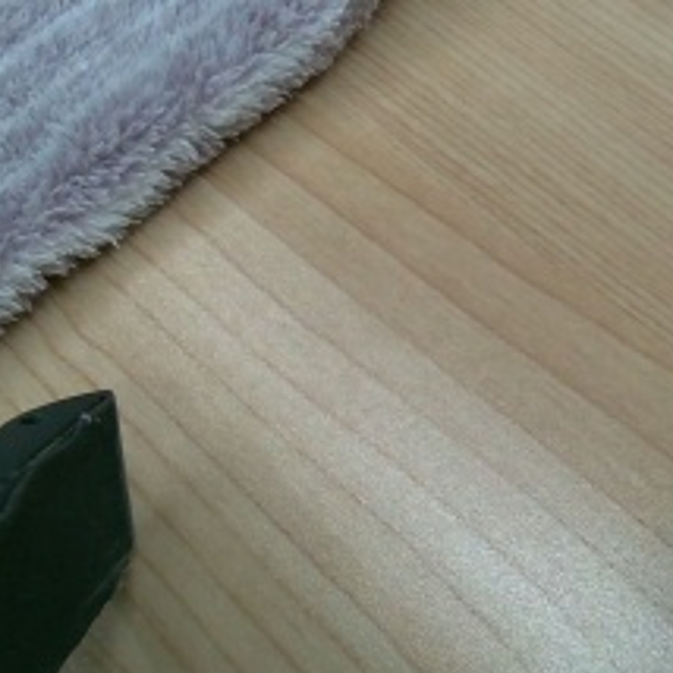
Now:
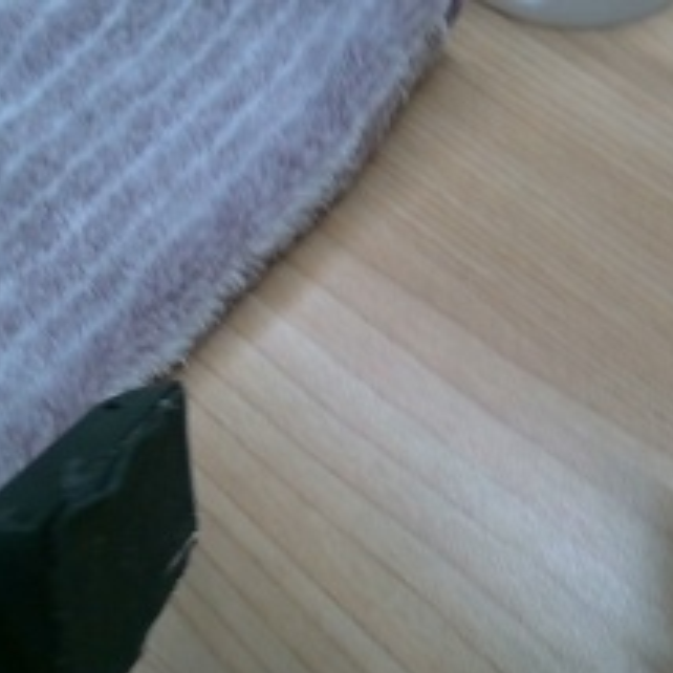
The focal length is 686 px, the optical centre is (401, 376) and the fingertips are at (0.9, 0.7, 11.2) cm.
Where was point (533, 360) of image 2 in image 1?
[536, 271]
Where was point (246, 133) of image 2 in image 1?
out of view
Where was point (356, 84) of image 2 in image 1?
out of view
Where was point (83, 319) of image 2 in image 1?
out of view
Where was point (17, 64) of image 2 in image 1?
out of view
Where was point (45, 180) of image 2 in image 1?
out of view
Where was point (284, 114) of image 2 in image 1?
out of view
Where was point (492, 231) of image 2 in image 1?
[491, 131]
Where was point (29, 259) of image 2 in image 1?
out of view
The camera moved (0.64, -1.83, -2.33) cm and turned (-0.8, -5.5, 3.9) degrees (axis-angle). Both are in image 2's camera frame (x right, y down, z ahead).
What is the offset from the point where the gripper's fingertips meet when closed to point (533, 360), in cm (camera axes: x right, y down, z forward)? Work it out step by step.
In image 1: (536, 271)
Lens distortion: small
Without the rotation = (536, 271) rotated by (0.8, 5.5, -3.9) degrees = (598, 247)
Shift in y = 247 - 360 = -113 px
Pixels from centre = 247 - 376 = -129 px
Depth = (focal length × move down - pixels from centre × move ahead) / shift = (686 × (-1.83) - (-129) × (-2.33)) / (-113) = (-1255.38 - 300.57) / (-113) = -1555.95 / (-113) = 13.8 cm
Right of the camera = (x - centre x) × depth / focal length = (533 - 401) × 13.8 / 686 = 2.7 cm
Down from the camera = (y - centre y) × depth / focal length = (360 - 376) × 13.8 / 686 = -0.3 cm
Offset = (right, down, depth) - fingertips = (2.7, -0.3, 13.8) - (0.9, 0.7, 11.2) = (1.8, -1.0, 2.6) cm
Would the fingertips close on that exact spot? no
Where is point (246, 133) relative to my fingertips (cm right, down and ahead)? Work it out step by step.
In image 1: out of view, so can't triangulate
Estimated depth ≈ 15.4 cm
Right of the camera = (x - centre x) × depth / focal length = (246 - 401) × 15.4 / 686 = -3.5 cm
Down from the camera = (y - centre y) × depth / focal length = (133 - 376) × 15.4 / 686 = -5.5 cm
Offset = (right, down, depth) - fingertips = (-3.5, -5.5, 15.4) - (0.9, 0.7, 11.2) = (-4.4, -6.2, 4.2) cm
Would the fingertips close on that exact spot? no
